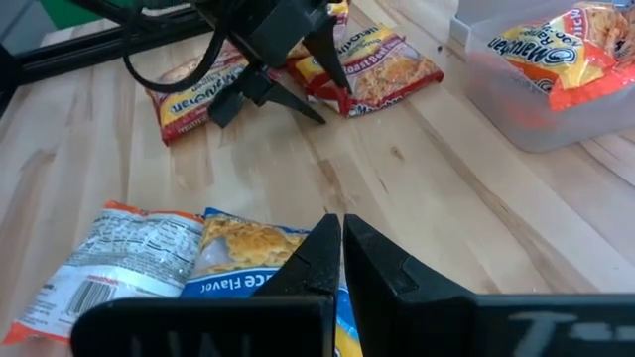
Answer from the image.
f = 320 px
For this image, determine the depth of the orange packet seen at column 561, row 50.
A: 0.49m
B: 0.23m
B: 0.23m
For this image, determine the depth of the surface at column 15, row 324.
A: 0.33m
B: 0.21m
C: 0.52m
B: 0.21m
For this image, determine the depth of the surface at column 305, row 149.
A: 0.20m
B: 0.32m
B: 0.32m
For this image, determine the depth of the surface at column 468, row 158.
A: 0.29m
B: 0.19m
A: 0.29m
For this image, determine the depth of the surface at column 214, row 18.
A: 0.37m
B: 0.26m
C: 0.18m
B: 0.26m
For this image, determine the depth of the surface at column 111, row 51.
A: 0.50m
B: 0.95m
A: 0.50m
